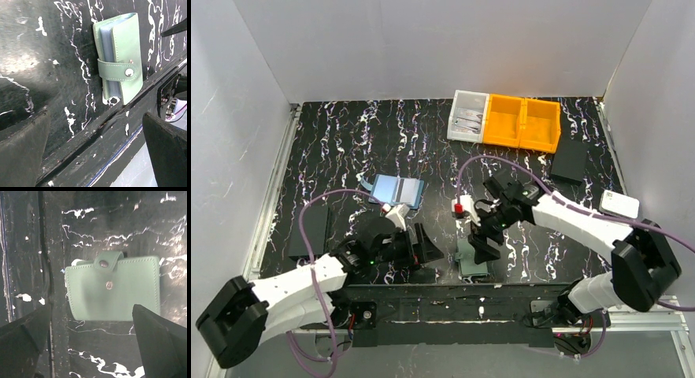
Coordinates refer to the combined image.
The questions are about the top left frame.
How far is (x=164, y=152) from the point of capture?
99 millimetres

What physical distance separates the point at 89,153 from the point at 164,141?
169 millimetres

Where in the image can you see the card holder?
[125, 50]

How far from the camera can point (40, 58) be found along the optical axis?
0.517 feet

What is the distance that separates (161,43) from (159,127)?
28.8 centimetres

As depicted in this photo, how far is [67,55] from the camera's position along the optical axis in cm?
18.0

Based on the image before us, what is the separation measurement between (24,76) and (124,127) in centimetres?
21.5

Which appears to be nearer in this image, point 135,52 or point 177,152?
point 177,152

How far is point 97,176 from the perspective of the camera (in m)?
0.271

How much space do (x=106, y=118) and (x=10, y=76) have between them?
0.160 metres

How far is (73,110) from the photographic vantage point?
0.202 metres

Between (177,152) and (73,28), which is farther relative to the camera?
(73,28)

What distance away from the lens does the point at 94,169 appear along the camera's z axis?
26.4 centimetres

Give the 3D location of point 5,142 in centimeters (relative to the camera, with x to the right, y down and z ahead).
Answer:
(-4.2, 2.4, 8.1)

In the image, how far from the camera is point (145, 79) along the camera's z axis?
329 millimetres

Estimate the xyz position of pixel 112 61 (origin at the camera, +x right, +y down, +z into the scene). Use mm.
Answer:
(23, -38, 202)

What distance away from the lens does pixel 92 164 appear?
258 mm

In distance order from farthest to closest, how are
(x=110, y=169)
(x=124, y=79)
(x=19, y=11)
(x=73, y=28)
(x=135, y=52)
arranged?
(x=110, y=169) > (x=135, y=52) > (x=124, y=79) > (x=73, y=28) > (x=19, y=11)
